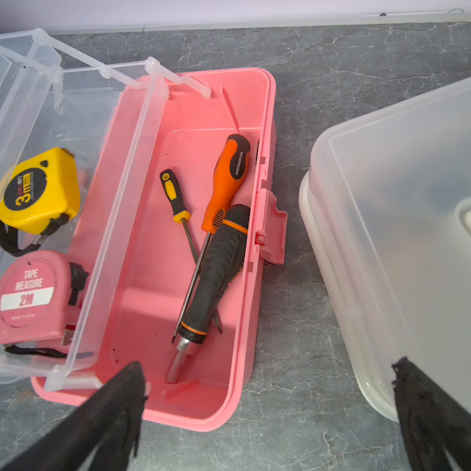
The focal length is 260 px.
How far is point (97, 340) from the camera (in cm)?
17.7
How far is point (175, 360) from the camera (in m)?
0.23
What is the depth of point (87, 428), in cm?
7.1
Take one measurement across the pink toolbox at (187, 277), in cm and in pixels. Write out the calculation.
Real span ≈ 27.0 cm
Edge pixels: (147, 419), (248, 68)
Span in pixels = sqrt((248 - 147)^2 + (419 - 68)^2) = 365 px
